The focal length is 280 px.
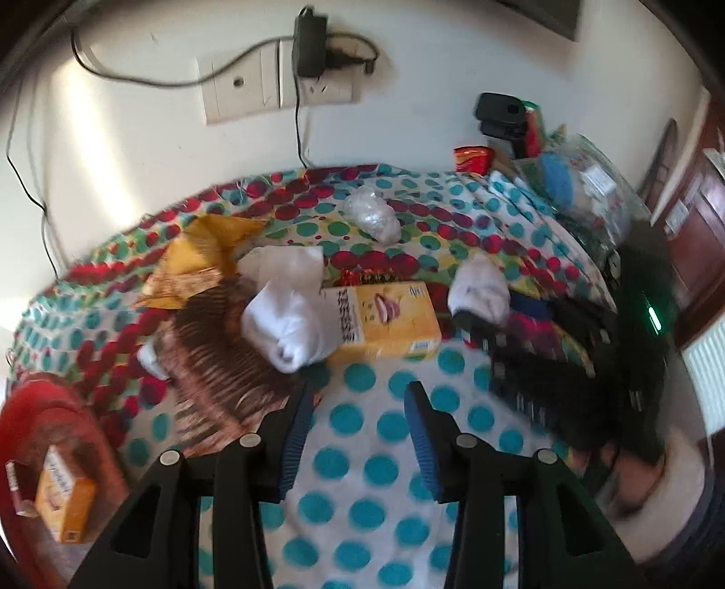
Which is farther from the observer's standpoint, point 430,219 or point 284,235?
point 430,219

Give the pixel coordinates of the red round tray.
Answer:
(27,422)

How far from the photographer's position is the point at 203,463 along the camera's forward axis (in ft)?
0.218

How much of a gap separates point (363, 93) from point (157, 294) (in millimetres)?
314

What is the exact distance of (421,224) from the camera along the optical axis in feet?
1.027

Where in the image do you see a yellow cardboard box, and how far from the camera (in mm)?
[385,317], 194 mm

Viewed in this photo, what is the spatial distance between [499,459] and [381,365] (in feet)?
0.478

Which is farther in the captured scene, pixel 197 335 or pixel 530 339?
pixel 530 339

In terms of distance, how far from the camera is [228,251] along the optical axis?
0.727ft

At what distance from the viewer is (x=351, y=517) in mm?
148

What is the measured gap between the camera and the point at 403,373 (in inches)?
8.27

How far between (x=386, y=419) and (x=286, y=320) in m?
0.101

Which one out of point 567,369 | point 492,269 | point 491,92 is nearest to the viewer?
point 567,369

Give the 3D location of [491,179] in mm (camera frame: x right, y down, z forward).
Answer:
(208, -206, 360)

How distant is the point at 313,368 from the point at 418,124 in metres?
0.349

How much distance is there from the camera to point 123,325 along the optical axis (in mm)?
208

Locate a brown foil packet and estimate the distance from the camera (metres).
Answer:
(213, 363), 0.139 metres

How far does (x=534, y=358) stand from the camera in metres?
0.132

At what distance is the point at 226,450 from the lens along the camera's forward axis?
2.64 inches

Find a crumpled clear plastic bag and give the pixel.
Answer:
(374, 215)

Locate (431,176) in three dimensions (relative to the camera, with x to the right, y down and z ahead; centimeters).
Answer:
(11.4, -21.0, 38.5)
